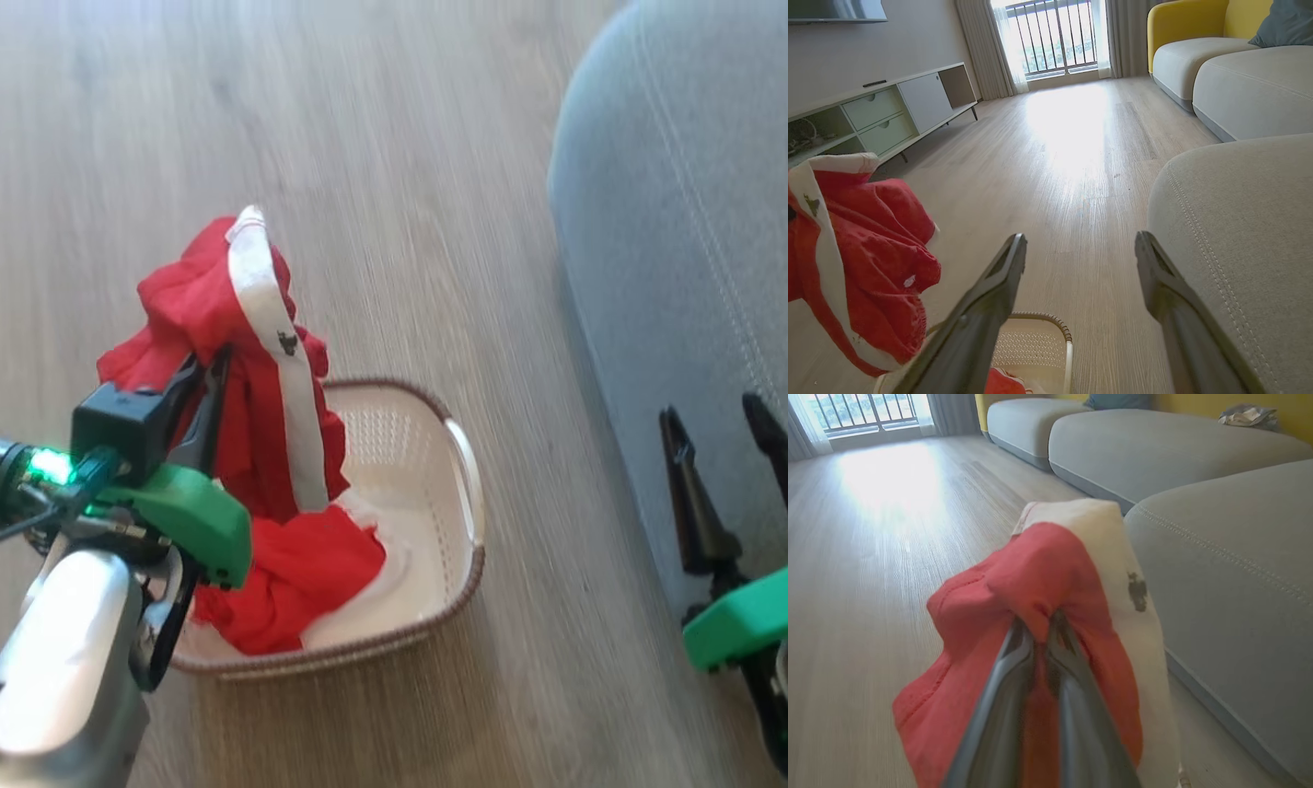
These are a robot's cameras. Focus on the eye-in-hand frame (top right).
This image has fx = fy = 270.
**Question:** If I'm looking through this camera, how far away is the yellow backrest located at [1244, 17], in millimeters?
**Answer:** 1707 millimeters

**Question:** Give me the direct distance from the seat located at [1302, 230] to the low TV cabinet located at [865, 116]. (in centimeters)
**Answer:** 172.9 centimeters

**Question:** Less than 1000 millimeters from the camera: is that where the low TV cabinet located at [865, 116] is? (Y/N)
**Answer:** N

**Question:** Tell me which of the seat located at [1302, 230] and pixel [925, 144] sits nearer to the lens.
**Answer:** the seat located at [1302, 230]

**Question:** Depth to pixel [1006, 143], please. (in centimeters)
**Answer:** 184.1 centimeters

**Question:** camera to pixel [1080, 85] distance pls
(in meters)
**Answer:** 3.103 meters

